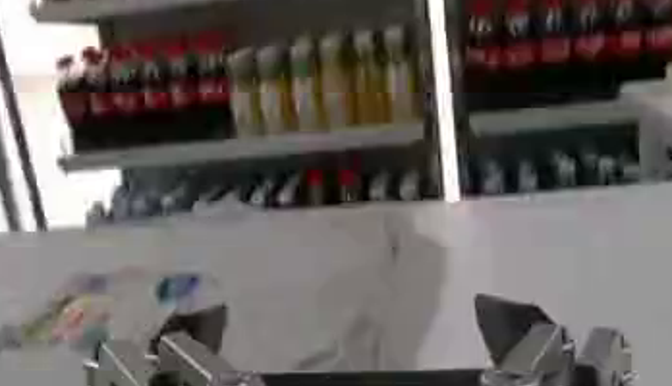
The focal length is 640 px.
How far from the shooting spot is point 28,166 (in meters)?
1.481

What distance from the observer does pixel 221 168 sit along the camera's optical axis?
5.610 ft

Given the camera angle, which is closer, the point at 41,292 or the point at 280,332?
the point at 280,332

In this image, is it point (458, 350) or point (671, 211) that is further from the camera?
point (671, 211)

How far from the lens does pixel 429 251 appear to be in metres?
0.554

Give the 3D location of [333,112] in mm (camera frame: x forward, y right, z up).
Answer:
(1417, -5, 177)

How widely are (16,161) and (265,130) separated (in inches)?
50.97

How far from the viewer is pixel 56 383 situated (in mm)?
426

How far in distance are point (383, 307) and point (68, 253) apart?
0.379 m

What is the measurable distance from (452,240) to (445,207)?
0.088m

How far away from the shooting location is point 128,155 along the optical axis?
1495 millimetres

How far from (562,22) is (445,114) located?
321 millimetres

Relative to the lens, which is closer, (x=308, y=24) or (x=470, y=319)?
(x=470, y=319)

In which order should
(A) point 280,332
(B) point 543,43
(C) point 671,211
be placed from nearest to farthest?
(A) point 280,332 < (C) point 671,211 < (B) point 543,43

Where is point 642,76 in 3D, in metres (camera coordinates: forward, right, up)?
(1.309, 0.633, 0.241)

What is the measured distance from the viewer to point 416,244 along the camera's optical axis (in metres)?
0.573

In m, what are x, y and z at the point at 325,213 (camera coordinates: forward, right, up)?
(0.688, -0.011, -0.021)

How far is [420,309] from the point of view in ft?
1.494

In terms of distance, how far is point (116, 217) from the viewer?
1.583 m

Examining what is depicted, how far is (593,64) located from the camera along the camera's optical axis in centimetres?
131.6

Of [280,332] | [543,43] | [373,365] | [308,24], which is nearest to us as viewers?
[373,365]

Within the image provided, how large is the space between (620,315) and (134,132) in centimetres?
133.9

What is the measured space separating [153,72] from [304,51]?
36.0 cm
